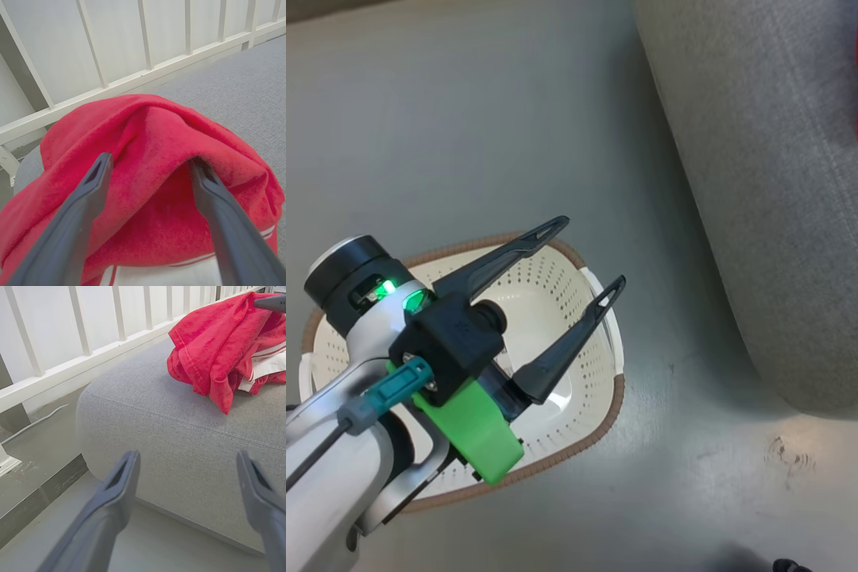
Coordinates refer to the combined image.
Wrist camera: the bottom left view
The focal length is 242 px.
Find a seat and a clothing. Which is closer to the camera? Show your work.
Seat: pixel (210, 423), depth ≈ 38.3 cm
Clothing: pixel (220, 344), depth ≈ 34.7 cm
Compare the depths: 34.7 < 38.3
Closer to the camera: clothing
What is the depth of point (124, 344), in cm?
91.6
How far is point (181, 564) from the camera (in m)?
0.526
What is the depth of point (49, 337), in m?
0.884
